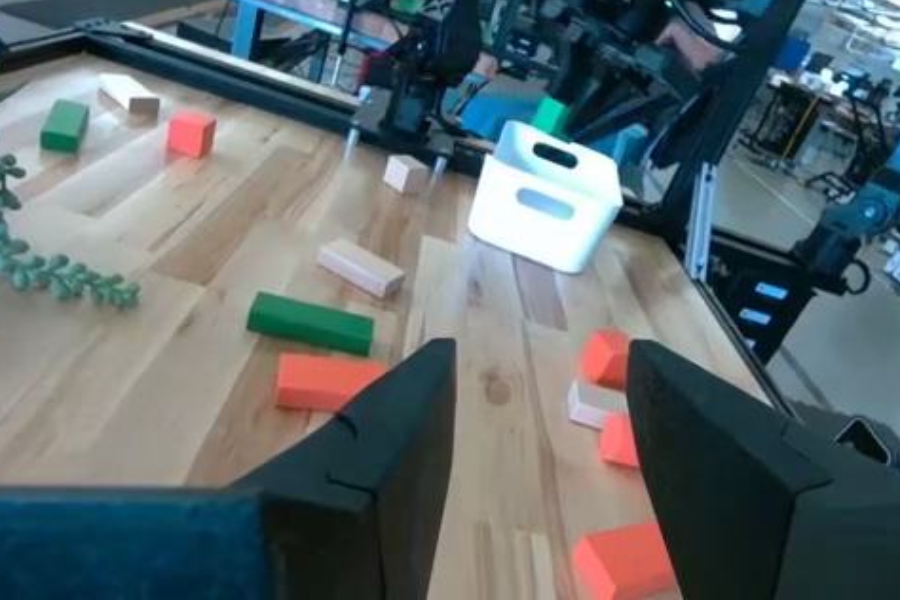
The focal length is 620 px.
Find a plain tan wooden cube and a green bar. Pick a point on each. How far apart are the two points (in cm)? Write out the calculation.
Plain tan wooden cube: at (346, 259), depth ≈ 46.0 cm
Green bar: at (287, 318), depth ≈ 37.4 cm
Offset across the image ≈ 4.0 cm
Depth offset = 46.0 - 37.4 = 8.6 cm
Total distance = sqrt(offset across the image^2 + depth offset^2) = sqrt(4.0^2 + 8.6^2) = 9.5 cm
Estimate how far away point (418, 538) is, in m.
0.077
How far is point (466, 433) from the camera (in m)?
0.358
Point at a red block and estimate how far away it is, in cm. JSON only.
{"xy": [190, 135], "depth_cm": 54.5}
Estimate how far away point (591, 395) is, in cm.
41.3
